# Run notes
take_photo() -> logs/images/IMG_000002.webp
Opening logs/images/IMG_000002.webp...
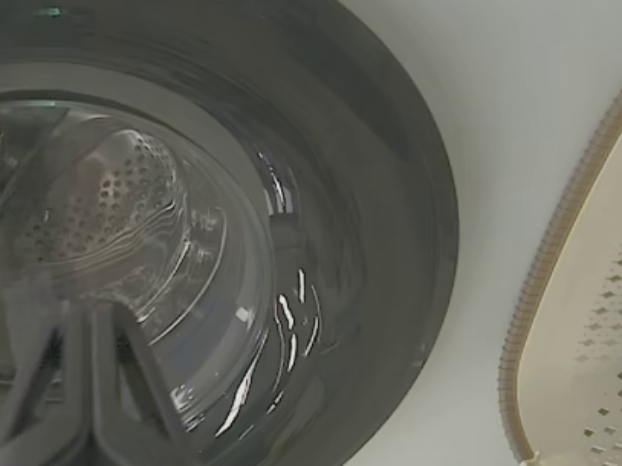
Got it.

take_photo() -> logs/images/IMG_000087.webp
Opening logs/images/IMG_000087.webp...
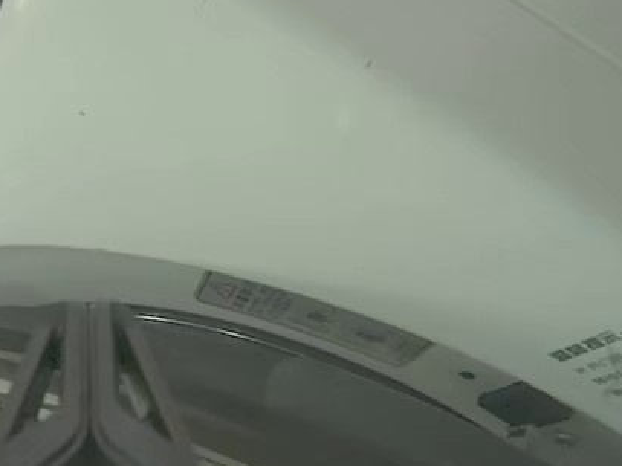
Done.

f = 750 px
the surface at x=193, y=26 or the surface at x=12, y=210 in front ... the surface at x=193, y=26
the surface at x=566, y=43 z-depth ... 200 mm
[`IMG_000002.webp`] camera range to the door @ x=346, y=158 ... 397 mm
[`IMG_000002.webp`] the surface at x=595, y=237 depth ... 522 mm
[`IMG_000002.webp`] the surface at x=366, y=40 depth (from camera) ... 356 mm
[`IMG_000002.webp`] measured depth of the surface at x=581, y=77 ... 468 mm
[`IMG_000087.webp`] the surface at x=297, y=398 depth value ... 235 mm
